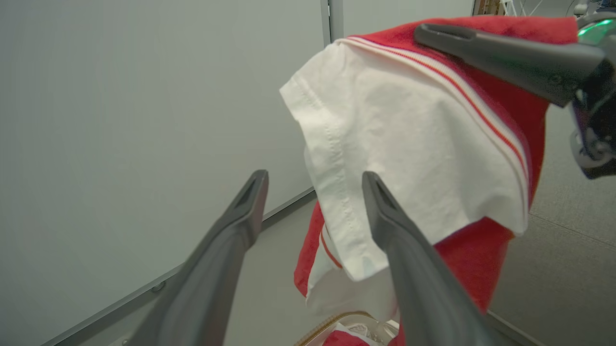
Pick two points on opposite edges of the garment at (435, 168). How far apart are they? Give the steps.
Actual size: about 13.1 cm
Opposite edges: (311, 178), (541, 161)
Size in pixels = sqrt((541 - 311)^2 + (178 - 161)^2) = 231 px
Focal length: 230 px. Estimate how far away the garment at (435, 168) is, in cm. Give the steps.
Distance from the camera = focal length * actual size / size in pixels = 230 * 13.1 / 231 = 13.0 cm
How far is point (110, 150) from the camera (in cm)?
44.6
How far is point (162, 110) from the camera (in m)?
0.48
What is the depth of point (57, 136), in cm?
38.7
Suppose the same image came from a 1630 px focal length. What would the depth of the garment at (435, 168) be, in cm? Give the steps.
Distance from the camera = focal length * actual size / size in pixels = 1630 * 13.1 / 231 = 92.4 cm
